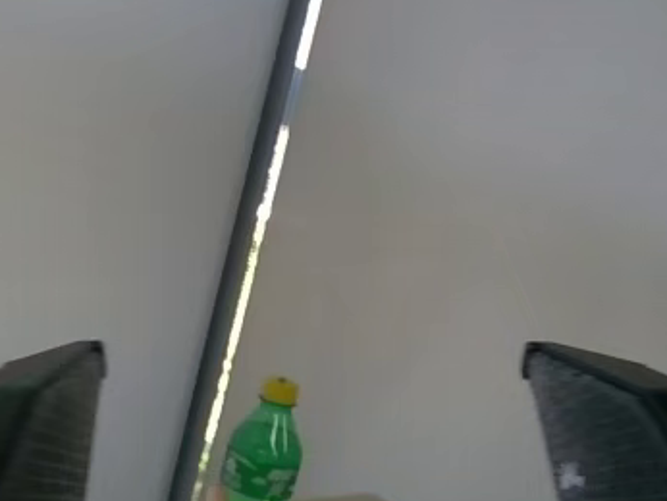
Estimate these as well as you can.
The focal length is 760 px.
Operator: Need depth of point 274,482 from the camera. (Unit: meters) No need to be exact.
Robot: Around 0.61 m.
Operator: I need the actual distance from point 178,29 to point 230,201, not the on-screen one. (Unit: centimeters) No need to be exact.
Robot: That's roughly 21 cm.
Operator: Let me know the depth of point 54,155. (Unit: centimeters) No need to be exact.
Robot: About 77 cm from the camera.
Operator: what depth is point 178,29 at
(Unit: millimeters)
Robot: Point 178,29 sits about 850 mm away.
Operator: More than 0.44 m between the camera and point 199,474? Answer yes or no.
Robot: yes
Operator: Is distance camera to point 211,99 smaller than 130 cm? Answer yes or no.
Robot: yes
